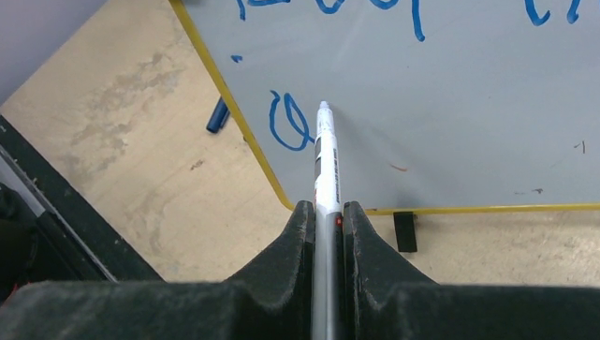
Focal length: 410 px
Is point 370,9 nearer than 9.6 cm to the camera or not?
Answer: no
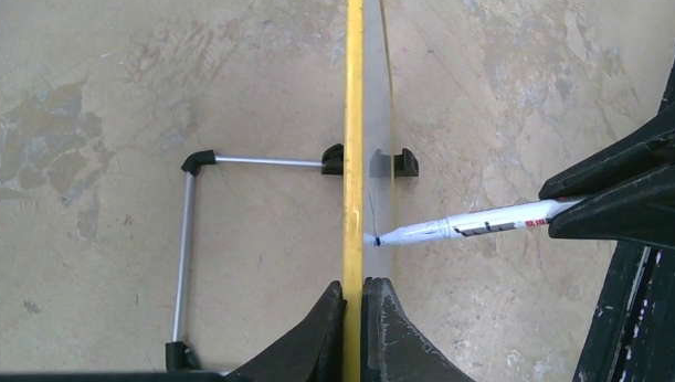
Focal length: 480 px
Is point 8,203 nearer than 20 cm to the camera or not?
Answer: no
